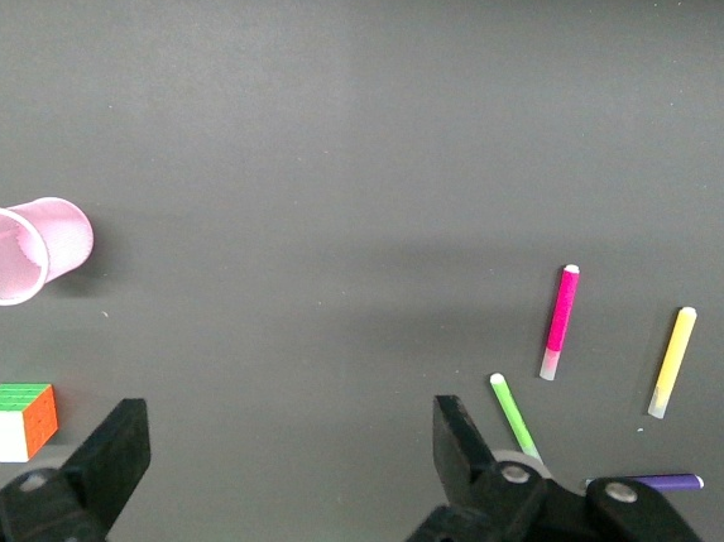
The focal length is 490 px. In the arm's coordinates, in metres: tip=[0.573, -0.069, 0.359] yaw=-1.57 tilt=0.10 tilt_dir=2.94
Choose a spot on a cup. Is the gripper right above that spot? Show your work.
Cup: pixel (6, 252)
Where the gripper would land: (320, 239)
Error right in the image ≈ -0.311 m
Error up in the image ≈ 0.000 m
Image right, in the arm's axes = (cos(yaw), sin(yaw)) = (cos(-1.57), sin(-1.57)) = (0.001, -1.000)
Image up, in the arm's axes = (-sin(yaw), cos(yaw)) = (1.000, 0.001)
Move = error right × image right + error up × image up = -0.311 × (0.001, -1.000) + 0.000 × (1.000, 0.001) = (0.000, 0.311) m
Goal = tip + move = (0.573, -0.069) + (0.000, 0.311) = (0.573, 0.242) m
Length of the move = √(0.000² + 0.311²) = 0.311 m
Lined up (within 0.02 m)? 0.311 ≥ 0.02, so no
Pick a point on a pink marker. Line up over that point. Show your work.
Pink marker: pixel (570, 273)
Where the gripper would land: (320, 239)
Error right in the image ≈ 0.265 m
Error up in the image ≈ -0.040 m
Image right, in the arm's axes = (cos(yaw), sin(yaw)) = (cos(-1.57), sin(-1.57)) = (0.001, -1.000)
Image up, in the arm's axes = (-sin(yaw), cos(yaw)) = (1.000, 0.001)
Move = error right × image right + error up × image up = 0.265 × (0.001, -1.000) + (-0.040) × (1.000, 0.001) = (-0.040, -0.265) m
Goal = tip + move = (0.573, -0.069) + (-0.040, -0.265) = (0.533, -0.334) m
Length of the move = √((-0.040)² + (-0.265)²) = 0.268 m
Lined up to begin with (within 0.02 m)? 0.268 ≥ 0.02, so no
